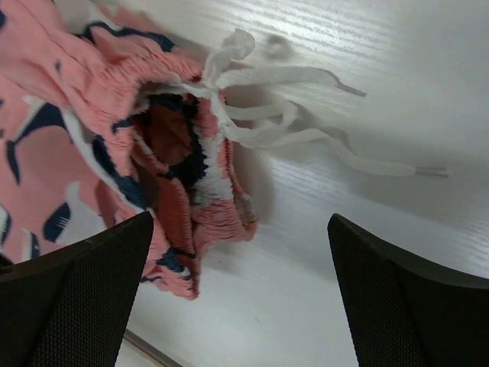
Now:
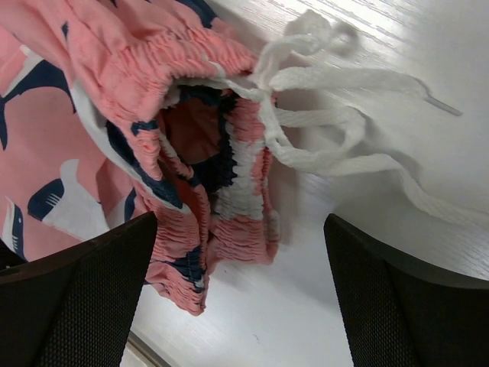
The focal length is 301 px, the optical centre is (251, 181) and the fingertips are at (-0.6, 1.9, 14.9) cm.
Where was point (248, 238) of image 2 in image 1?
[226, 218]
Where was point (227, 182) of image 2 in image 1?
[201, 175]
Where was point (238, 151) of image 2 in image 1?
[205, 146]
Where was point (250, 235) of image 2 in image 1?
[226, 214]
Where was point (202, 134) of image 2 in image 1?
[177, 139]
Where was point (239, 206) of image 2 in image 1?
[213, 191]
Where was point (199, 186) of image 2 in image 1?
[175, 179]
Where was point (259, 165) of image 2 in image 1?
[223, 153]
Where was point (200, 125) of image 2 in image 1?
[175, 133]
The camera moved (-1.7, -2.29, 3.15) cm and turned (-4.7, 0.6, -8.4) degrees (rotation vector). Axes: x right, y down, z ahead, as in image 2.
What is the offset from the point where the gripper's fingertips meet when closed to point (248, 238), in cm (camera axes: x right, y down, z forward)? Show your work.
Match in image 1: (226, 218)
Lens distortion: small
With the camera's turn undone = (226, 218) rotated by (4.7, -0.6, 8.4) degrees = (220, 189)
Shift in y = 189 - 238 = -49 px
Pixels from centre = 189 - 181 = 8 px
Depth = (focal length * move down - pixels from centre * move ahead) / shift = (301 * (-2.29) - 8 * 3.15) / (-49) = (-689.29 - 25.2) / (-49) = -714.49 / (-49) = 14.6 cm
Right of the camera = (x - centre x) * depth / focal length = (248 - 251) * 14.6 / 301 = -0.1 cm
Down from the camera = (y - centre y) * depth / focal length = (238 - 181) * 14.6 / 301 = 2.8 cm
Offset = (right, down, depth) - fingertips = (-0.1, 2.8, 14.6) - (-0.6, 1.9, 14.9) = (0.5, 0.9, -0.3) cm
Between the fingers? yes
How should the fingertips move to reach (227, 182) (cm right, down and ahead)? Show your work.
Match in image 1: (201, 175)
Lens distortion: small
With the camera's turn undone = (201, 175) rotated by (4.7, -0.6, 8.4) degrees = (201, 143)
Shift in y = 143 - 182 = -39 px
Pixels from centre = 143 - 181 = -38 px
Depth = (focal length * move down - pixels from centre * move ahead) / shift = (301 * (-2.29) - (-38) * 3.15) / (-39) = (-689.29 - (-119.7)) / (-39) = -569.59 / (-39) = 14.6 cm
Right of the camera = (x - centre x) * depth / focal length = (227 - 251) * 14.6 / 301 = -1.2 cm
Down from the camera = (y - centre y) * depth / focal length = (182 - 181) * 14.6 / 301 = 0.0 cm
Offset = (right, down, depth) - fingertips = (-1.2, 0.0, 14.6) - (-0.6, 1.9, 14.9) = (-0.6, -1.9, -0.3) cm
Between the fingers? maybe
